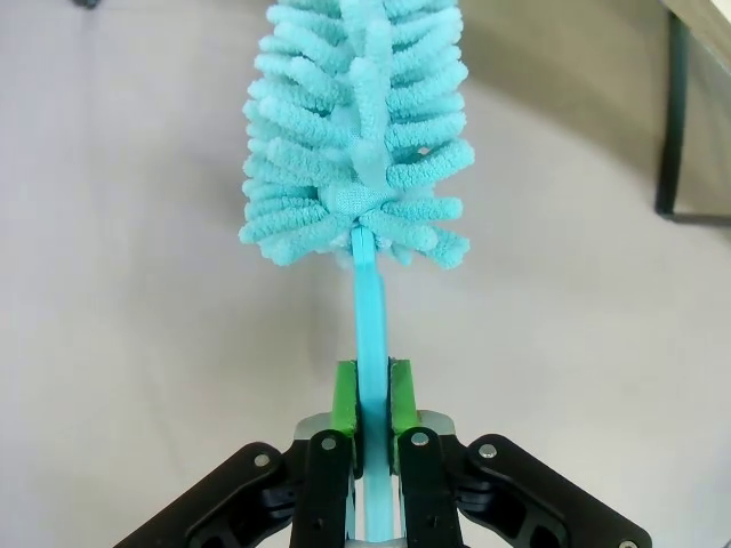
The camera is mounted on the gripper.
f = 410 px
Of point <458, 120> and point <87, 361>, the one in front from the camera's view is point <458, 120>.
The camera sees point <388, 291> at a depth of 0.23m.
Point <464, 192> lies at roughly 0.23m from the camera.
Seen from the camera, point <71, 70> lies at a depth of 0.17m.
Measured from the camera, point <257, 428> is 0.23m away.
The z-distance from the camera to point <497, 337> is 0.24m.
